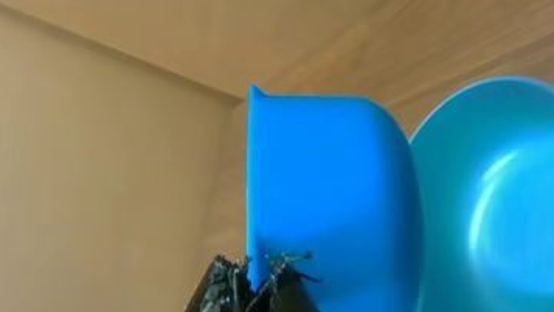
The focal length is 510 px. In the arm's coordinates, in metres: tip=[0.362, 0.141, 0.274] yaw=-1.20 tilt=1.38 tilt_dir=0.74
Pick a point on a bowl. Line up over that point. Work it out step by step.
Bowl: at (334, 208)
Spot straight below the gripper: (338, 303)
Offset right in the image ~ 0.010 m
Offset up in the image ~ 0.014 m
Image right, in the arm's axes = (cos(yaw), sin(yaw)) = (cos(-1.20), sin(-1.20)) = (0.362, -0.932)
Image up, in the arm's axes = (-sin(yaw), cos(yaw)) = (0.932, 0.362)
Move = offset right * image right + offset up * image up = 0.010 * (0.362, -0.932) + 0.014 * (0.932, 0.362) = (0.017, -0.004) m
Goal = tip + move = (0.362, 0.141) + (0.017, -0.004) = (0.379, 0.137) m
Distance to move = sqrt(0.017**2 + (-0.004)**2) = 0.017 m
Lined up already (within 0.02 m)? 0.017 < 0.02, so yes
